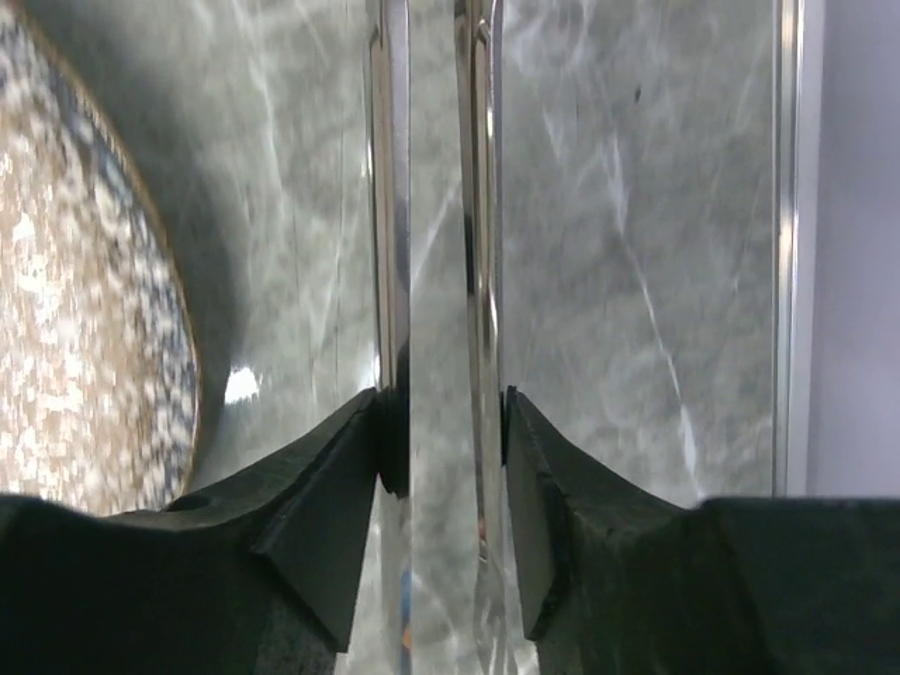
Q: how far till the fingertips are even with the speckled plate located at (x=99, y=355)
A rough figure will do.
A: 0.02 m
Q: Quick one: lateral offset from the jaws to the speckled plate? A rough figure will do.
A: left 0.10 m
